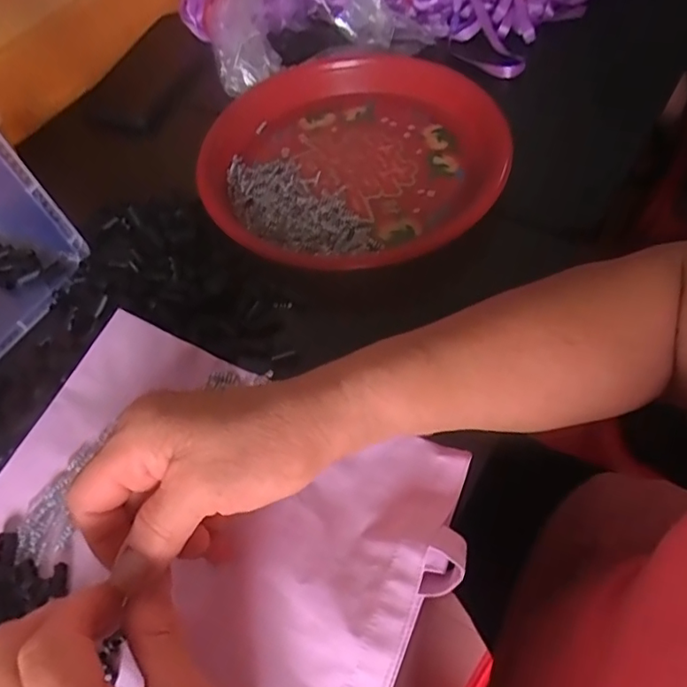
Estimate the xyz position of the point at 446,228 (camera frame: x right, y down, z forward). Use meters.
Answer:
(0.076, -0.084, 0.418)

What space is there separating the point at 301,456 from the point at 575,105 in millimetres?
840

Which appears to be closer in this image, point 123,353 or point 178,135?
point 123,353

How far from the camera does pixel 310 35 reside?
1.836 feet

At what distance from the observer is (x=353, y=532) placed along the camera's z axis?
0.302 meters

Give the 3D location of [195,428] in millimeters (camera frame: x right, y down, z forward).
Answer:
(-58, 33, 223)

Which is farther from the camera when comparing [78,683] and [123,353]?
[123,353]

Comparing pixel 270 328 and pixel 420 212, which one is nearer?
pixel 270 328

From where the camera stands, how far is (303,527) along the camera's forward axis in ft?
0.986

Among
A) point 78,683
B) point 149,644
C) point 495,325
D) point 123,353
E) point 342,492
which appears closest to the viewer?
point 78,683

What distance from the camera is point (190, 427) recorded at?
0.223 metres

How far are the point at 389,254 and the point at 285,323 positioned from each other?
3.47 inches

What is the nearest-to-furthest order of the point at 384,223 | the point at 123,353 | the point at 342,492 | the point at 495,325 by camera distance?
the point at 495,325 < the point at 342,492 < the point at 123,353 < the point at 384,223

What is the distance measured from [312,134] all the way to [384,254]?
156 millimetres

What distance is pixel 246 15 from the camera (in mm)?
497

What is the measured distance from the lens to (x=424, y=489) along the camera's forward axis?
314 mm

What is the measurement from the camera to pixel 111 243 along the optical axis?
0.426 meters

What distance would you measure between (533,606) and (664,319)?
251mm

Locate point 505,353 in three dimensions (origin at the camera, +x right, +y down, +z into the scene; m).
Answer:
(0.080, 0.005, 0.283)

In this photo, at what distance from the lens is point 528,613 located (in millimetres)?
438

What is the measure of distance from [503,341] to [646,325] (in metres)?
0.086

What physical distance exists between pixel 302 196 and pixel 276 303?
10.3cm

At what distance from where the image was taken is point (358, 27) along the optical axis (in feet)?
1.693
